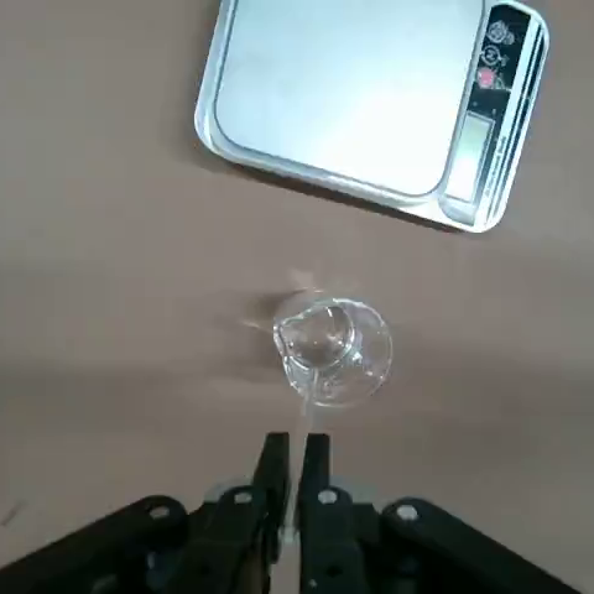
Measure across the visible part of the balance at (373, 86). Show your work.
Real size ≈ 20.3 cm
Edges: (210, 46), (527, 125)
Size in pixels = √((527 − 210)² + (125 − 46)²) = 327 px
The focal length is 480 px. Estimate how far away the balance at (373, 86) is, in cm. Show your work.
Distance = focal length × real size ÷ size in pixels = 480 × 20.3 ÷ 327 = 29.8 cm
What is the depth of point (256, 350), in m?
0.313
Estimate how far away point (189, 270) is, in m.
0.297
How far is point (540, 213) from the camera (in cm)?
34.7
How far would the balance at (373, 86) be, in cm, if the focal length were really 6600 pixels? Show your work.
Distance = focal length × real size ÷ size in pixels = 6600 × 20.3 ÷ 327 = 409.7 cm
